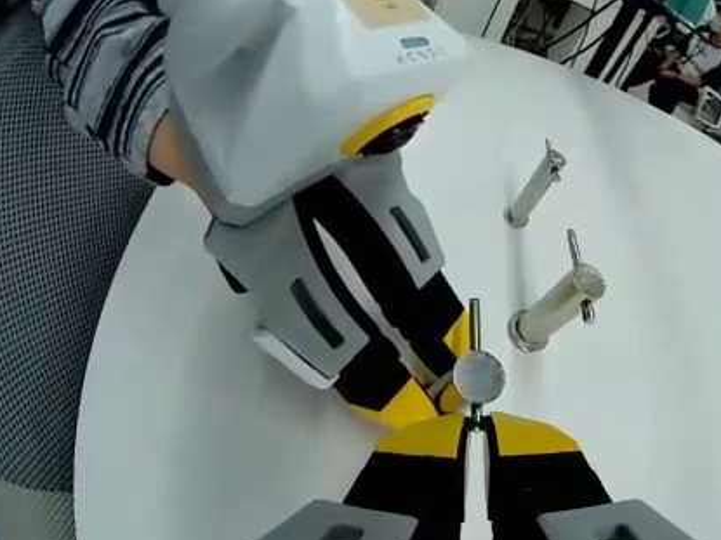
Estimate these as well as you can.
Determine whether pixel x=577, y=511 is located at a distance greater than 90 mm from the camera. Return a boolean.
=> false
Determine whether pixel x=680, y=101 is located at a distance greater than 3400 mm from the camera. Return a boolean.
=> false
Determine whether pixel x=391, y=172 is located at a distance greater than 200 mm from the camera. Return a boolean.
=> false
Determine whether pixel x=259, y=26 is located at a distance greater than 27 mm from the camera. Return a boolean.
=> true
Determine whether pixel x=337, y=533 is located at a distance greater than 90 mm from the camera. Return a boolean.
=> false
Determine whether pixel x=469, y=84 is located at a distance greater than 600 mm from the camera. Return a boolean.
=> false
